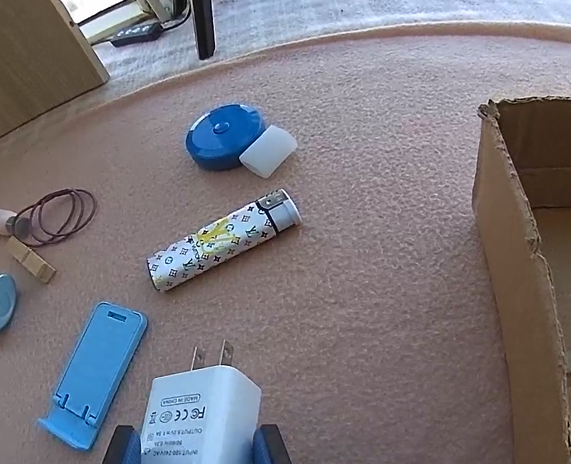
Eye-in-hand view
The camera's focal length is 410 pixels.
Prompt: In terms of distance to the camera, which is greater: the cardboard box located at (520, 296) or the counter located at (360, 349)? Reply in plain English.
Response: Farther: the counter

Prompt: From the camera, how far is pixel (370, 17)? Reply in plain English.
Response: I'd estimate 12.4 inches.

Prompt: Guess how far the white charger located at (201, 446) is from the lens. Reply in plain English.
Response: The white charger located at (201, 446) sits about 4.1 inches away.

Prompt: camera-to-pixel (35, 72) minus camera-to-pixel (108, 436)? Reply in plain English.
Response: Approximately 7.2 inches.

